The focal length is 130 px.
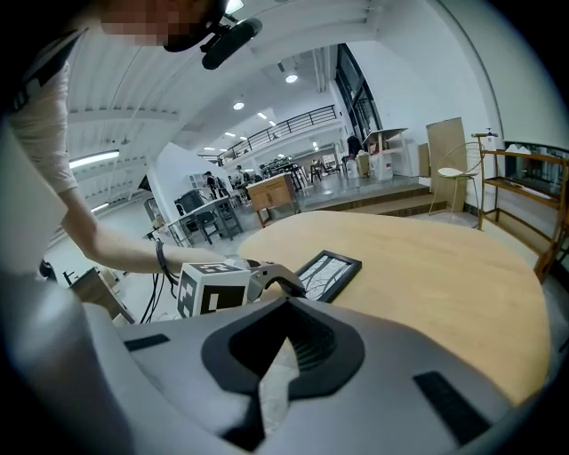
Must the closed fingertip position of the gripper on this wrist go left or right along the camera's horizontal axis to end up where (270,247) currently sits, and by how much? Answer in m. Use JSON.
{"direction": "left", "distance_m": 0.061}

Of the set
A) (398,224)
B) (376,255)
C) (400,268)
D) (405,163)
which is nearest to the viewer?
(400,268)

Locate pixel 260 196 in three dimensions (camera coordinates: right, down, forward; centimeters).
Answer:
(-38.5, -48.3, 184.9)

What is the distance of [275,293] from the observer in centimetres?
28.4

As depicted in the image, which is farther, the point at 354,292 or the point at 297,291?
the point at 297,291

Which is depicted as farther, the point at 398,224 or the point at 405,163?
the point at 405,163

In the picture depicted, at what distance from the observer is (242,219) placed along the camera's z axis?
257.8 cm

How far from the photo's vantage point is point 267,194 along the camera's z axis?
1809 mm

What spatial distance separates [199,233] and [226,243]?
144.7 centimetres

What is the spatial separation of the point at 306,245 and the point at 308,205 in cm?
173.5

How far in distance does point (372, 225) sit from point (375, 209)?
4.118 feet

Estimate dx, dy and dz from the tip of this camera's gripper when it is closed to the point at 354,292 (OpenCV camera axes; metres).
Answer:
(0.131, 0.063, 0.117)

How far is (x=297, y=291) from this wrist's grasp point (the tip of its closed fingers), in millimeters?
167

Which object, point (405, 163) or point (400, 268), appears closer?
point (400, 268)

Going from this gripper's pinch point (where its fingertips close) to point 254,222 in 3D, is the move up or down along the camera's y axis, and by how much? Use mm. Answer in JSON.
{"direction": "up", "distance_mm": 211}

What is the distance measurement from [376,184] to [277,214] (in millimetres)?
1643

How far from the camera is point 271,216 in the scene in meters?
2.331

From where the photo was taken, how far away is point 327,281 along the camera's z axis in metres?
0.263

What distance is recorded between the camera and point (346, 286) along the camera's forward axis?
244 mm

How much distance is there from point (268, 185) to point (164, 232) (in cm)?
322.1

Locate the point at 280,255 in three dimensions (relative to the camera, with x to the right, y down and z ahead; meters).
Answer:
(-0.025, 0.082, 0.440)

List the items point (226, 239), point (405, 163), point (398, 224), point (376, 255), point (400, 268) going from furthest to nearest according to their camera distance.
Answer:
1. point (226, 239)
2. point (405, 163)
3. point (398, 224)
4. point (376, 255)
5. point (400, 268)

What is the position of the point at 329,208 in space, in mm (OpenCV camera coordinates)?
(550, -301, 1734)

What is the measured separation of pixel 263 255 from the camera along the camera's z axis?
0.478m

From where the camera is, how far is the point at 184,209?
9.637ft

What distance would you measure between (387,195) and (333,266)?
173.8 centimetres

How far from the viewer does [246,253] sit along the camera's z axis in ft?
1.756
